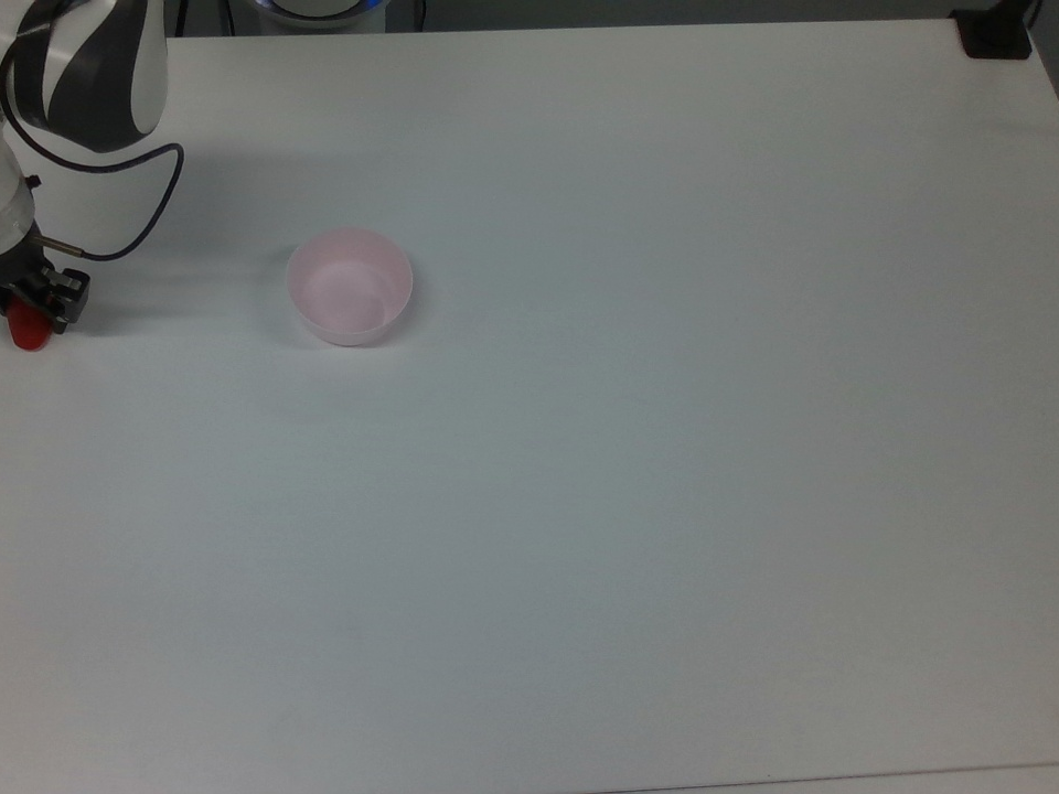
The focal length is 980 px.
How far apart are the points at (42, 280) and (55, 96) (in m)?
0.203
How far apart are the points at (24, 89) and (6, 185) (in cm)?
7.4
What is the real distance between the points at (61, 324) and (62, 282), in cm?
8.9
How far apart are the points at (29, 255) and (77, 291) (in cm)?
5.6
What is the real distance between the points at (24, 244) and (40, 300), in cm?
8.8
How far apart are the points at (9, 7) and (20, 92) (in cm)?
5.5
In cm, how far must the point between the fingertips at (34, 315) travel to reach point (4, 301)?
2.9
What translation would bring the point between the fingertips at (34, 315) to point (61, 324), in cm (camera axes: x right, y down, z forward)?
3.1, 1.0, -1.8
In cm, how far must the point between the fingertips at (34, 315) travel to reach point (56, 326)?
3.8
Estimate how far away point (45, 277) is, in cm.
83.7
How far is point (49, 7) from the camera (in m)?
0.669
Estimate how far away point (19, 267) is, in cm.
79.6
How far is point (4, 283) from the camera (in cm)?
80.4
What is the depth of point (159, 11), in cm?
69.1
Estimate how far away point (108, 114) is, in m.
0.678
